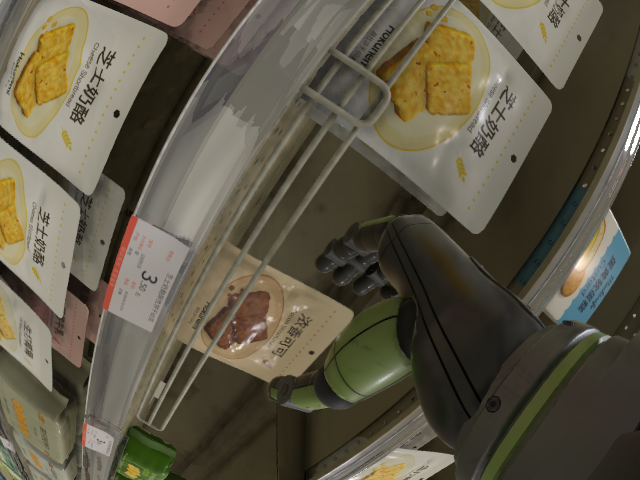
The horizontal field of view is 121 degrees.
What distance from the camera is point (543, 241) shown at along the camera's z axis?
0.203 meters

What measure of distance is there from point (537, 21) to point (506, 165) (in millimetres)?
119

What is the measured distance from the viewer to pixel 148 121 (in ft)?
1.368

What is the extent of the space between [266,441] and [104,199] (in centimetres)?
44.9

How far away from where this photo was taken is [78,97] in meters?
0.146

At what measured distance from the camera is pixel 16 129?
0.142 m

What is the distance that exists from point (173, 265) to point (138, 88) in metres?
0.117

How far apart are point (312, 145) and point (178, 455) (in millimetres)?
1146

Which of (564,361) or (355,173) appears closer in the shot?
(564,361)

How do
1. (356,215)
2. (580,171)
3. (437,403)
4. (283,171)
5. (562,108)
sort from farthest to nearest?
1. (356,215)
2. (283,171)
3. (562,108)
4. (580,171)
5. (437,403)

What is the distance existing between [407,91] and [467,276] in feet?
0.363

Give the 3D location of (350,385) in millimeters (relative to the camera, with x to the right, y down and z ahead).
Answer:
(11, 54, 102)

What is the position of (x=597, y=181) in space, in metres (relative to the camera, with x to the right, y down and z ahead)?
(0.194, -0.041, 0.145)

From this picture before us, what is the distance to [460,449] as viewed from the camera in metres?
0.058

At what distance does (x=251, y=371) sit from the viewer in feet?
0.945

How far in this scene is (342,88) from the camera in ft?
0.488

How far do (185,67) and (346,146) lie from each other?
0.430 metres

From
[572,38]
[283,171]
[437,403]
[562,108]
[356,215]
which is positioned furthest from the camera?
[356,215]

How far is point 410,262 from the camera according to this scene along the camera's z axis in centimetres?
10.7

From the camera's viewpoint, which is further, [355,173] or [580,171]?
[355,173]

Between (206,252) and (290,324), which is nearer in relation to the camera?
(206,252)

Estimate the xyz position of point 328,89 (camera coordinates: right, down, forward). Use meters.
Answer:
(0.005, -0.081, 0.149)

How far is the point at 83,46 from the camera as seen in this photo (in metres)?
0.131
